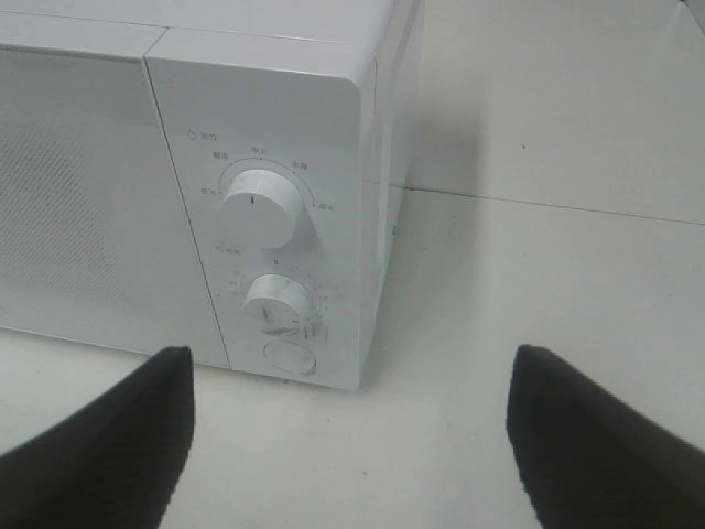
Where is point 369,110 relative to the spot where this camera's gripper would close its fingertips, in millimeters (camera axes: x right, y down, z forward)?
(8, -92, 130)

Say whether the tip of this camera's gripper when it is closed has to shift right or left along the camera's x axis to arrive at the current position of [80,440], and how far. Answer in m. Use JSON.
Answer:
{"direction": "left", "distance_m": 0.039}

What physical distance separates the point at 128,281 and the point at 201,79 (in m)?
0.166

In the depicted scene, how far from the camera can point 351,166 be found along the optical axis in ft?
0.821

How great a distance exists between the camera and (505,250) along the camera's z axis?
20.14 inches

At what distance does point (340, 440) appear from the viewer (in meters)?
0.377

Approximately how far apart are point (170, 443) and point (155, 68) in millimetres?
178

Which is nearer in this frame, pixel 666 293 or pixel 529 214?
pixel 666 293

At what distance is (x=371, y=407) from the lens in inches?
15.56

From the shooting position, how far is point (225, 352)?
382 mm

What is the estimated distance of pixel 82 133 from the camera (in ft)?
0.883

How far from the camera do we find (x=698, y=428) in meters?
0.388

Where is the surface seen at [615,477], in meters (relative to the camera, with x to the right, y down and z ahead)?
(0.038, 0.034, 0.080)

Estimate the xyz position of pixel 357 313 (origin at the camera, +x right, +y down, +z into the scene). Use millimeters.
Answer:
(3, 41, 323)

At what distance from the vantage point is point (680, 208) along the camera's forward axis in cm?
55.5

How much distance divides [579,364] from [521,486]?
4.49 inches

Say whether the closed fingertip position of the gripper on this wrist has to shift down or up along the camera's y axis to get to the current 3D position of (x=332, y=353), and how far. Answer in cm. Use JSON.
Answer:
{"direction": "down", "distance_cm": 4.0}

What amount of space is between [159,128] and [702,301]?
0.455m

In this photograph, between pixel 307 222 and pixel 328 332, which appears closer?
pixel 307 222

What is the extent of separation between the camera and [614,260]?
50.5 cm

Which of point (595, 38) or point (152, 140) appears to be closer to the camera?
point (152, 140)

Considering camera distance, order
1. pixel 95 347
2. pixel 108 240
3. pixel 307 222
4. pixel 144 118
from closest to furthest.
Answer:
pixel 144 118, pixel 307 222, pixel 108 240, pixel 95 347

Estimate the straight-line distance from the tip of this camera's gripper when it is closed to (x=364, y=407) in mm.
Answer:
288

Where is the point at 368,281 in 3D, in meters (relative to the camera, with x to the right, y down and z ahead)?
(0.010, 0.024, 0.345)

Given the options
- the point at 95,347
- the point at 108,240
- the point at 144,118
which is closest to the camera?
the point at 144,118

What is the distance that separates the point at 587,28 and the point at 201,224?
0.785m

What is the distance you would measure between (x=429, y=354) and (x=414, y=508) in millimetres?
116
